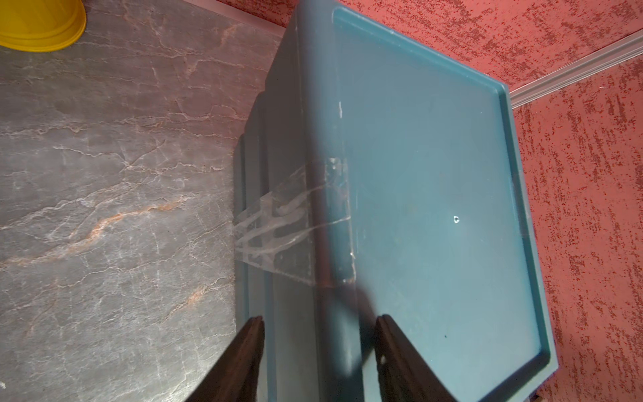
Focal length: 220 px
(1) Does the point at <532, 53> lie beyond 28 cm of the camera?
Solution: yes
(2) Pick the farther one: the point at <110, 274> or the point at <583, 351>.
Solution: the point at <583, 351>
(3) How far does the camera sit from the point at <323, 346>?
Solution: 8.2 cm
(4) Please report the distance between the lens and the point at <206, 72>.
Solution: 29.5 cm
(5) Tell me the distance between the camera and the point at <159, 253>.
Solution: 24.4 cm
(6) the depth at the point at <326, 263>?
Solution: 8.5 cm
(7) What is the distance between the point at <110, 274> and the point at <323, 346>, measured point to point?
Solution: 25.3 cm
